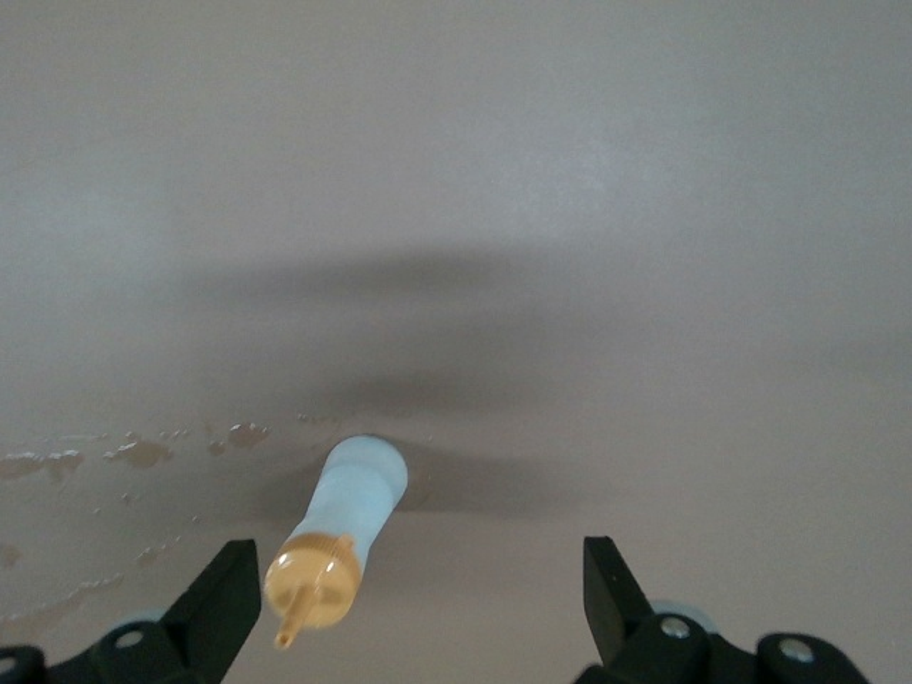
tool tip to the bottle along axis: 15.4 cm
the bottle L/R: left
